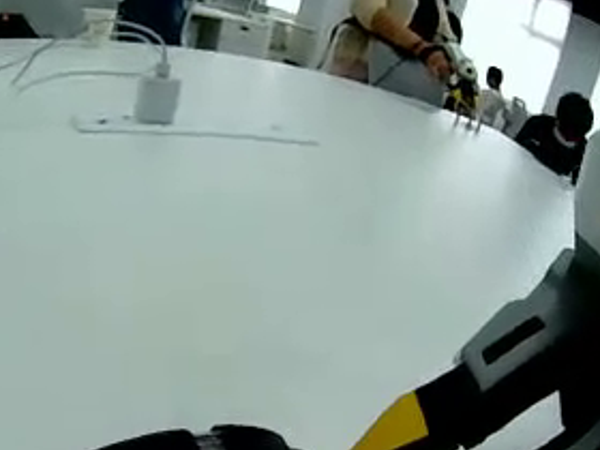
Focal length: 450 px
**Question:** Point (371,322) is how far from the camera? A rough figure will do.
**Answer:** Around 30 centimetres.

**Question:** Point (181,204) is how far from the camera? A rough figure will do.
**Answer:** Around 35 centimetres.

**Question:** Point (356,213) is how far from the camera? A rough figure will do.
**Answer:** Around 45 centimetres.

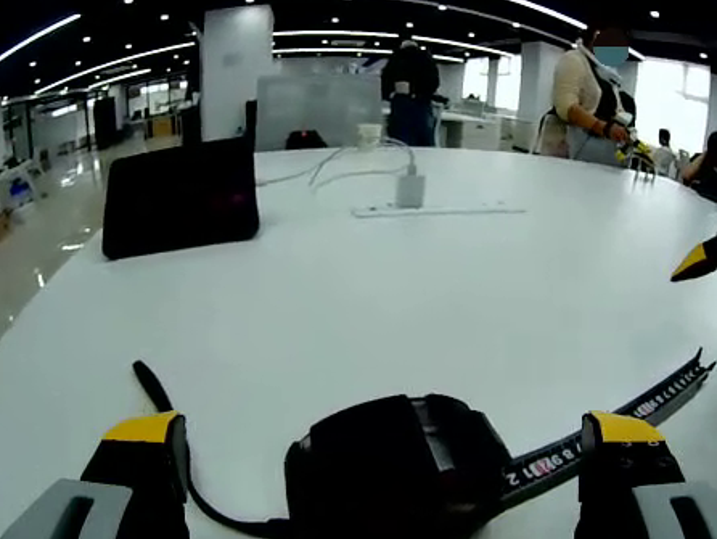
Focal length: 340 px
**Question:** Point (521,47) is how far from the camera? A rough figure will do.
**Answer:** Around 477 centimetres.

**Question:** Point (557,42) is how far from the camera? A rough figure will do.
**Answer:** Around 434 centimetres.

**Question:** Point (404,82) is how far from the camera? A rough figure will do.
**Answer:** Around 242 centimetres.

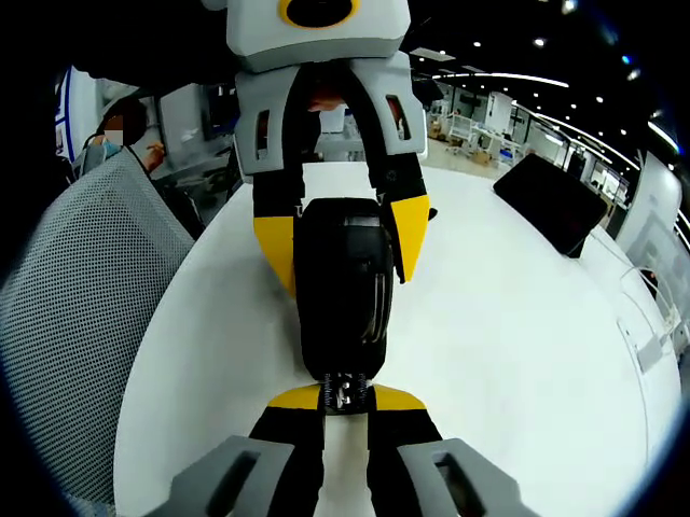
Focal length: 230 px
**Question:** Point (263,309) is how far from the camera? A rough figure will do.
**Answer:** Around 17 centimetres.

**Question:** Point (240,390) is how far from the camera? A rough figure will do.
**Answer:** Around 12 centimetres.

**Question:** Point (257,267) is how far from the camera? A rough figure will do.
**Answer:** Around 21 centimetres.

